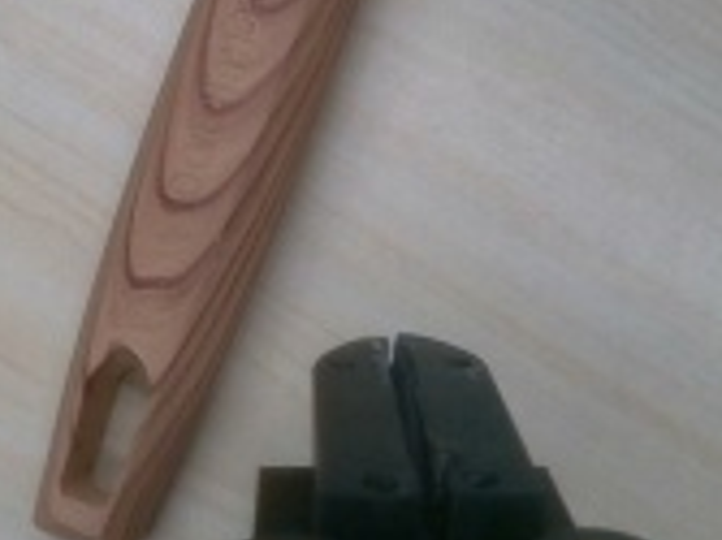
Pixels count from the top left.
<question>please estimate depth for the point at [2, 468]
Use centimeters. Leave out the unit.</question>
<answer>14.3</answer>
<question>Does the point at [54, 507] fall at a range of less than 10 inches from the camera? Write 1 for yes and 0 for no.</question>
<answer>1</answer>
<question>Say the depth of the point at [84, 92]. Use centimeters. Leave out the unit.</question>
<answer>15.1</answer>
